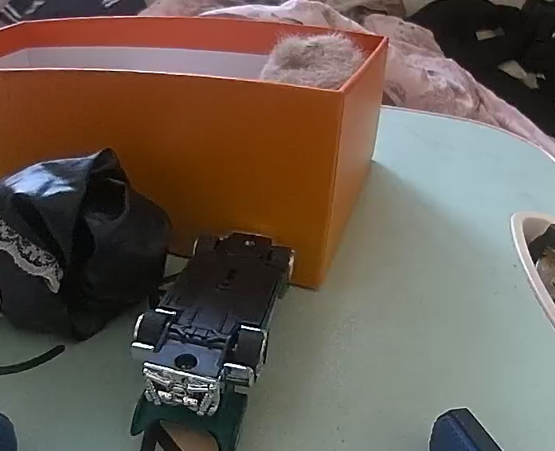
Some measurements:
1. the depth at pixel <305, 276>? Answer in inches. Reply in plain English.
Relative to the camera, pixel <305, 276> sits at a depth of 7.1 inches.
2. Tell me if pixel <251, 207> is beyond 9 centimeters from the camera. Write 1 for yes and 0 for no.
1
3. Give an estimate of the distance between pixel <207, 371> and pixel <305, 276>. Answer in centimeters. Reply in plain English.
Going straight from pixel <207, 371> to pixel <305, 276> covers 7.4 centimeters.
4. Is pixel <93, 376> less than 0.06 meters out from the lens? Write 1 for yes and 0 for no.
0
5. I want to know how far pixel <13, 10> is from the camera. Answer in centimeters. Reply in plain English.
The camera sees pixel <13, 10> at a depth of 131.5 centimeters.
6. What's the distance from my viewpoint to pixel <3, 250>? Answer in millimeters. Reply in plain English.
Looking through the camera, pixel <3, 250> is about 129 millimeters away.
